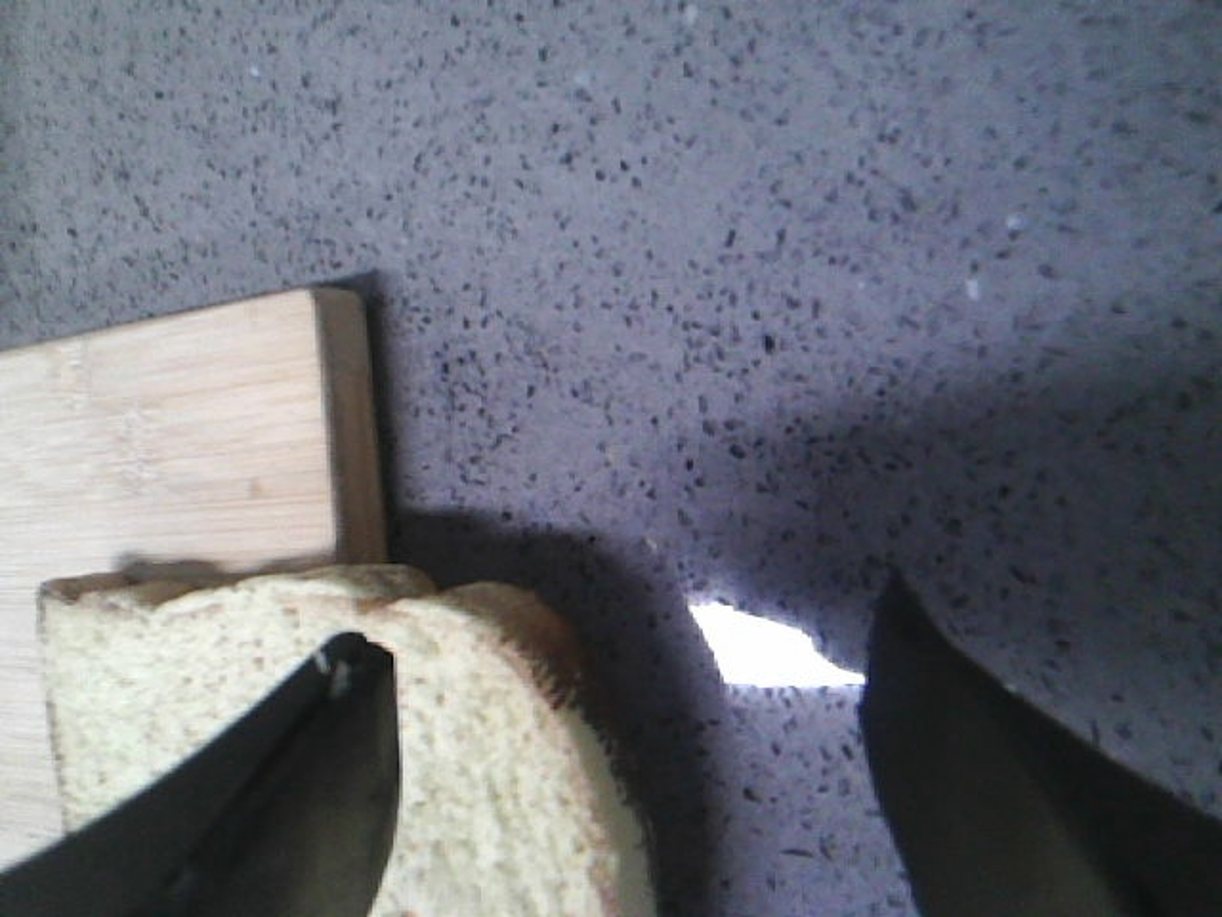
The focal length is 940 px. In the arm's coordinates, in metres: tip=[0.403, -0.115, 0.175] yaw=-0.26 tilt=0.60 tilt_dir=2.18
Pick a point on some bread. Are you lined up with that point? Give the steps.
Bread: pixel (520, 822)
Going straight down, the gripper lands at: (789, 609)
Offset right in the image ≈ -0.039 m
Offset up in the image ≈ -0.033 m
Image right, in the arm's axes = (cos(yaw), sin(yaw)) = (cos(-0.26), sin(-0.26)) = (0.966, -0.257)
Image up, in the arm's axes = (-sin(yaw), cos(yaw)) = (0.257, 0.966)
Move = offset right × image right + offset up × image up = -0.039 × (0.966, -0.257) + (-0.033) × (0.257, 0.966) = (-0.046, -0.022) m
Target = tip + move = (0.403, -0.115) + (-0.046, -0.022) = (0.357, -0.137) m
Length of the move = √((-0.046)² + (-0.022)²) = 0.051 m
Lined up (within 0.02 m)? 0.051 ≥ 0.02, so no
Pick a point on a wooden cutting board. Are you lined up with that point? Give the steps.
Wooden cutting board: pixel (197, 440)
Going straight down, the gripper lands at: (789, 609)
Offset right in the image ≈ -0.133 m
Offset up in the image ≈ 0.035 m
Image right, in the arm's axes = (cos(yaw), sin(yaw)) = (cos(-0.26), sin(-0.26)) = (0.966, -0.257)
Image up, in the arm's axes = (-sin(yaw), cos(yaw)) = (0.257, 0.966)
Move = offset right × image right + offset up × image up = -0.133 × (0.966, -0.257) + 0.035 × (0.257, 0.966) = (-0.119, 0.068) m
Target = tip + move = (0.403, -0.115) + (-0.119, 0.068) = (0.284, -0.047) m
Length of the move = √((-0.119)² + 0.068²) = 0.137 m
Lined up (within 0.02 m)? 0.137 ≥ 0.02, so no
